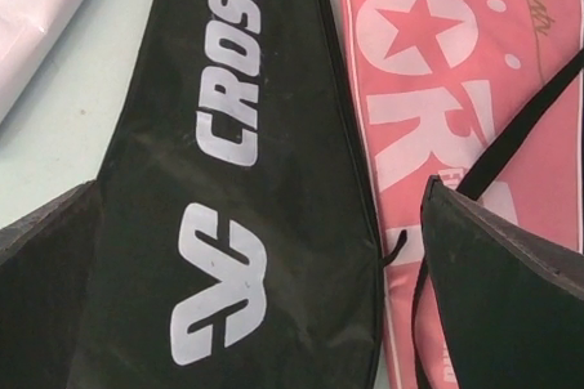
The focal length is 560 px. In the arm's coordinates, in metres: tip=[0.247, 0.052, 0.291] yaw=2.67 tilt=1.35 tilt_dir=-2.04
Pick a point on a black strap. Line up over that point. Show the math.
Black strap: at (493, 161)
Where the gripper would land: (264, 323)
Error right in the picture: about 0.173 m
Error up in the picture: about 0.114 m
Picture right, in the arm's axes = (cos(yaw), sin(yaw)) = (cos(2.67), sin(2.67)) = (-0.891, 0.454)
Picture up, in the arm's axes = (-sin(yaw), cos(yaw)) = (-0.454, -0.891)
Move = error right * picture right + error up * picture up = 0.173 * (-0.891, 0.454) + 0.114 * (-0.454, -0.891) = (-0.206, -0.023) m
New position = tip + move = (0.247, 0.052) + (-0.206, -0.023) = (0.041, 0.029) m
Distance to move = sqrt((-0.206)^2 + (-0.023)^2) = 0.207 m
Lined up before the move (within 0.02 m)? 0.207 >= 0.02, so no
